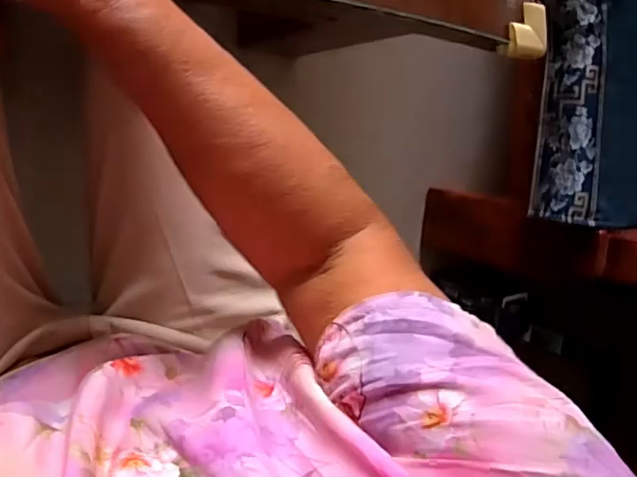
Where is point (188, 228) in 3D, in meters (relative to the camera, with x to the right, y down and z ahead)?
(-0.099, -0.007, 0.435)

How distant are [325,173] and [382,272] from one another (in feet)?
0.203

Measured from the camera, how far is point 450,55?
1121mm

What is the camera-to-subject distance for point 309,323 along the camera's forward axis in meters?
0.318

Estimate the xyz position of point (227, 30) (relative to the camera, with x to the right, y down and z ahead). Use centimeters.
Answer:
(-14.5, -34.5, 91.4)

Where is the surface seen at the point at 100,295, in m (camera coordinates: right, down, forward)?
(-0.185, 0.052, 0.476)

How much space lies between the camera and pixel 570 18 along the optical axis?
0.825 meters

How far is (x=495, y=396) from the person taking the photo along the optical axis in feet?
0.772

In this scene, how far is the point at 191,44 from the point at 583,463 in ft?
0.907

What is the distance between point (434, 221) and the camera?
1.167m

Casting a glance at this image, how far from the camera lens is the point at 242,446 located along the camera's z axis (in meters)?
0.255

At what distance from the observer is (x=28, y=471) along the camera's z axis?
247 mm

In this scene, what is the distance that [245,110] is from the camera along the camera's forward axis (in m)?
0.302

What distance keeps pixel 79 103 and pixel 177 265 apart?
0.152 m

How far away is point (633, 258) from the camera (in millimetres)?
797
